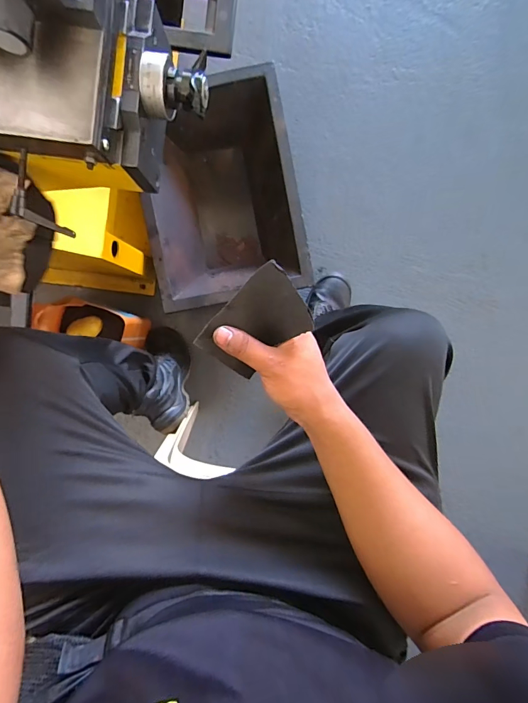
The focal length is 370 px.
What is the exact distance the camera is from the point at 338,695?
23.2 centimetres

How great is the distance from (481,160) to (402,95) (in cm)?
27.2

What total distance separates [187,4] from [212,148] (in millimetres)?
320

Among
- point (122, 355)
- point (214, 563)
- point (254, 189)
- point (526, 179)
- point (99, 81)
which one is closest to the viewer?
point (99, 81)

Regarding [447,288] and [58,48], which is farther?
[447,288]

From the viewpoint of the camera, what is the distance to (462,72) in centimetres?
95.8

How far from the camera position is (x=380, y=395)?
1.327 ft

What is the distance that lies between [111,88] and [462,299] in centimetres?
93.4

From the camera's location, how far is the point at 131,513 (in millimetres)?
390

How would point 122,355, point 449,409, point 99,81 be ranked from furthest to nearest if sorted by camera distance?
point 449,409 → point 122,355 → point 99,81

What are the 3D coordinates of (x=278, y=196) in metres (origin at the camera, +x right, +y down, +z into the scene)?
(0.033, -0.359, 0.856)

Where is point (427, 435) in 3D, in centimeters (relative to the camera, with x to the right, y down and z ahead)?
(18.6, 9.5, 42.2)

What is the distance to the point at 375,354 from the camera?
0.419m

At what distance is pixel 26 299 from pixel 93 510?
391mm

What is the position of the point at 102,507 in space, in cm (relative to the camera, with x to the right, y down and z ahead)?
(-16.9, 16.3, 38.7)

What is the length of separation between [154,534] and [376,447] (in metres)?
0.244

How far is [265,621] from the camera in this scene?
0.943 ft

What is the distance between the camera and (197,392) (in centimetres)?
100.1

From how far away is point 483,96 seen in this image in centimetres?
97.4

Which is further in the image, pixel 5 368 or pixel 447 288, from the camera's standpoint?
pixel 447 288

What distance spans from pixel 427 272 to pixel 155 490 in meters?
0.868

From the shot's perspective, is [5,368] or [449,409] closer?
[5,368]

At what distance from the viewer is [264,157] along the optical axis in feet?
2.848
